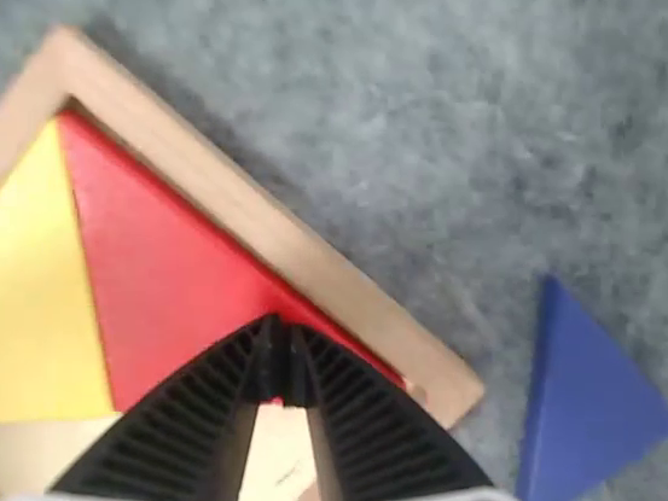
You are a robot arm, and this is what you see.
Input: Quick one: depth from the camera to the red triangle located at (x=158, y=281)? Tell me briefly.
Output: Estimated at 119 mm.
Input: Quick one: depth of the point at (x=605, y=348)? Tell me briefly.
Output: Estimated at 126 mm.
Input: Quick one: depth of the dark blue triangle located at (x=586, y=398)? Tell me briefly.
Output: Estimated at 129 mm.
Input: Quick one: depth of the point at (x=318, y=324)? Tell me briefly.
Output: Estimated at 122 mm.
